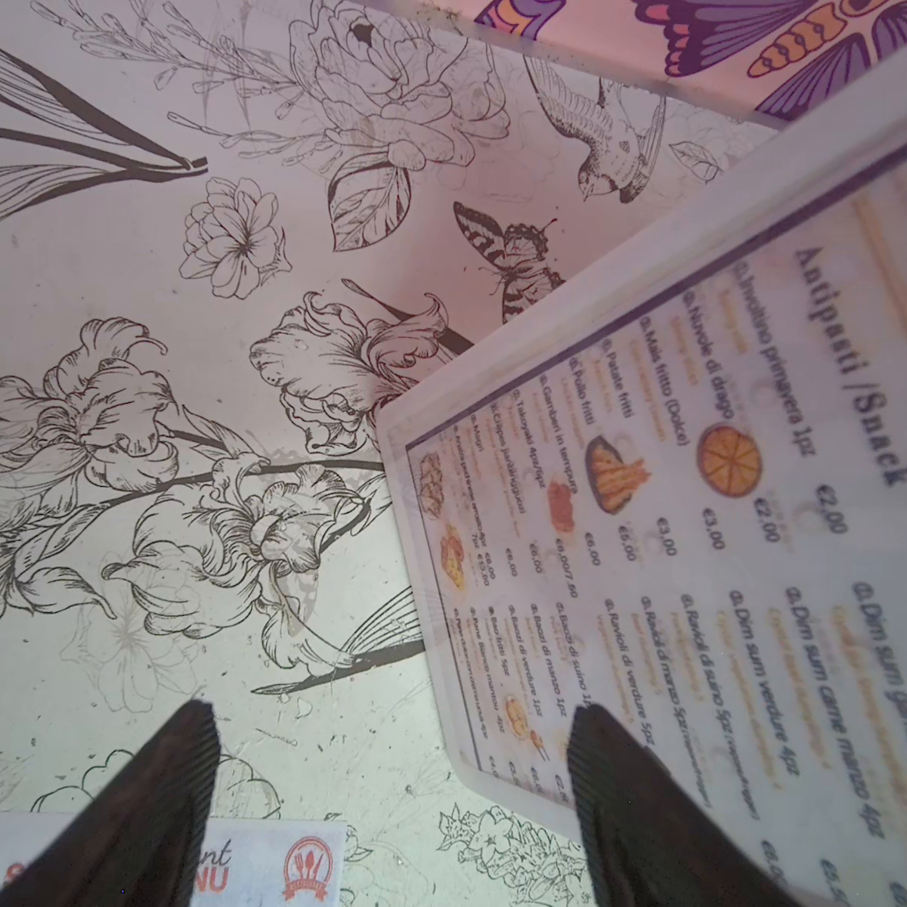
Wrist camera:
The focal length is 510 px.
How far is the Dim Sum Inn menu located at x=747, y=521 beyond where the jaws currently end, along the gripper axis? 37 millimeters
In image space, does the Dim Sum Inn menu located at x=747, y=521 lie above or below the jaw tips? above
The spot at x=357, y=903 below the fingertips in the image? yes
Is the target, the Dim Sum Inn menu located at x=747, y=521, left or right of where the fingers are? right
